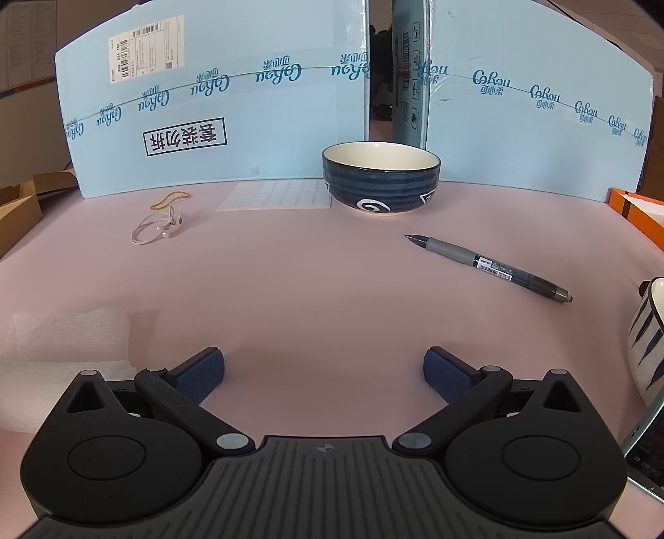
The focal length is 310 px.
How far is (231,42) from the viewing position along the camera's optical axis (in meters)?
0.274

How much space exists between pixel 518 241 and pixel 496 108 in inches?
7.42

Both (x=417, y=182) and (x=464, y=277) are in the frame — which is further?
(x=417, y=182)

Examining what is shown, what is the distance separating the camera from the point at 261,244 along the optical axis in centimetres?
25.0

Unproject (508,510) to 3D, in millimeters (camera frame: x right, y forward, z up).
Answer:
(31, 33, -39)

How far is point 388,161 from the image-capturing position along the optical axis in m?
0.323

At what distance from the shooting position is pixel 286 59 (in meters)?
0.286

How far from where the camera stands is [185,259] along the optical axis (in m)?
0.238

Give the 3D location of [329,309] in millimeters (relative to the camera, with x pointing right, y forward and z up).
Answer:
(5, 186, -19)

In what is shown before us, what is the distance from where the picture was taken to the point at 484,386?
0.248 ft

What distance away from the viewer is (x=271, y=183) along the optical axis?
0.367m

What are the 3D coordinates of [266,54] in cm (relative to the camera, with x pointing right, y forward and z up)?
(-6.3, 28.3, 25.6)

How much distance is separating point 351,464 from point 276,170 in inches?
14.63

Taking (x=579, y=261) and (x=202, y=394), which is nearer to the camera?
(x=202, y=394)

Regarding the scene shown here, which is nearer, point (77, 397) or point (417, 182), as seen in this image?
point (77, 397)

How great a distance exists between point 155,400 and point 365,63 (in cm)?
35.5

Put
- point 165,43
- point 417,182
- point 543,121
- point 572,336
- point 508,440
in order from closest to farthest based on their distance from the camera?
point 508,440, point 572,336, point 417,182, point 165,43, point 543,121

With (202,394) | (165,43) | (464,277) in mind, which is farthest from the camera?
(165,43)

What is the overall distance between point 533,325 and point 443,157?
0.259 m

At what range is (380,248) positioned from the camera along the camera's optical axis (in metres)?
0.239

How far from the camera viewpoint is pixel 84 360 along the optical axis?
0.490 feet

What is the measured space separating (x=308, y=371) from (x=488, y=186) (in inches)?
13.92

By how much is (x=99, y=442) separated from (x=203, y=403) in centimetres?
9.2
